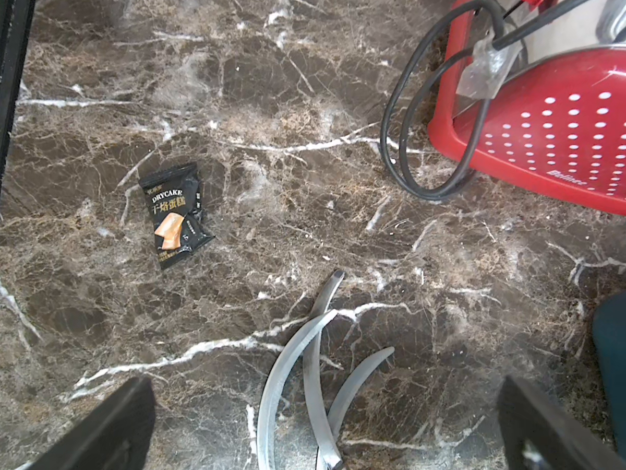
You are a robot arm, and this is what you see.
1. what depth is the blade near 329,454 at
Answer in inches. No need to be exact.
Looks like 13 in.
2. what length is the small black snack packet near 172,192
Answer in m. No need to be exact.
0.08 m or so.
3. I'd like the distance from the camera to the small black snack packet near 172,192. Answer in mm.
311 mm.
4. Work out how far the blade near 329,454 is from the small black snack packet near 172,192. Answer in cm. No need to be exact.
Close to 26 cm.
